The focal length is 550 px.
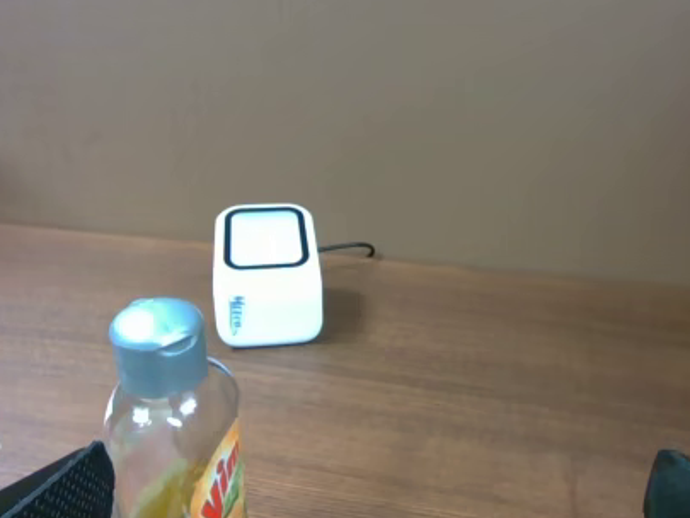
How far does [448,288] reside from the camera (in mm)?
579

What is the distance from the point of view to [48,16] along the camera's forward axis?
2.026 feet

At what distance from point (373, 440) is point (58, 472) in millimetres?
308

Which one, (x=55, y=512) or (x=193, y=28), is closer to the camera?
(x=55, y=512)

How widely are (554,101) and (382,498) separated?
40.8 centimetres

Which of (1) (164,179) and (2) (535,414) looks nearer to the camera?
(2) (535,414)

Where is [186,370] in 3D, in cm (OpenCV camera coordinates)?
(-5.5, 3.9, 19.5)

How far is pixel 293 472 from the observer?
34.4cm

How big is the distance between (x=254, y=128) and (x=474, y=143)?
0.784 feet

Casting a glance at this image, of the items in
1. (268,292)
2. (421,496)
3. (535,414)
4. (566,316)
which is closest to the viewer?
(421,496)

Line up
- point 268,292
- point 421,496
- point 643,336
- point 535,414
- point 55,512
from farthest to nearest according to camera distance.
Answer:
point 643,336 → point 268,292 → point 535,414 → point 421,496 → point 55,512

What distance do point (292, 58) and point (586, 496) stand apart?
477 millimetres

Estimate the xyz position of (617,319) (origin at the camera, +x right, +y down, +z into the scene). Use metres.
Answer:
(0.265, 0.059, 0.517)

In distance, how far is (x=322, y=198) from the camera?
0.634 meters

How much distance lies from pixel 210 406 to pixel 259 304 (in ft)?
0.829

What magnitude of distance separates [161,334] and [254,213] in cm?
34.0

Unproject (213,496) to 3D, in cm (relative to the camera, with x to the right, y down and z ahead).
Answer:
(-5.0, 9.0, 21.1)

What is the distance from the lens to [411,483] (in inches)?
13.18

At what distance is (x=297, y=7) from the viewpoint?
555 millimetres

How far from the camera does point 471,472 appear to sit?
341 millimetres

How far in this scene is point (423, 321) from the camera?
515 millimetres

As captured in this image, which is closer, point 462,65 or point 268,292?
point 268,292

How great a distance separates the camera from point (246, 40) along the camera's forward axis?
1.902 ft
